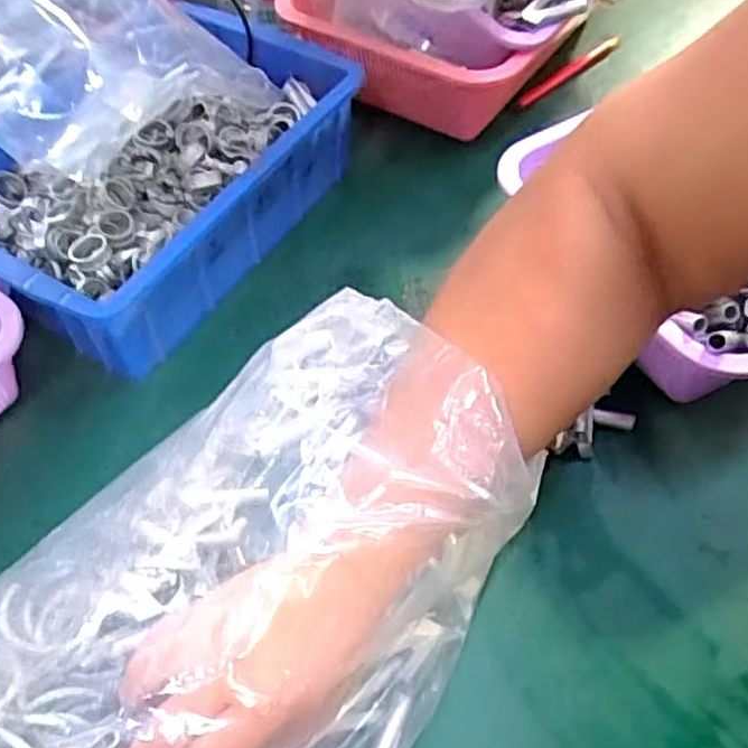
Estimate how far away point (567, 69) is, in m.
0.651
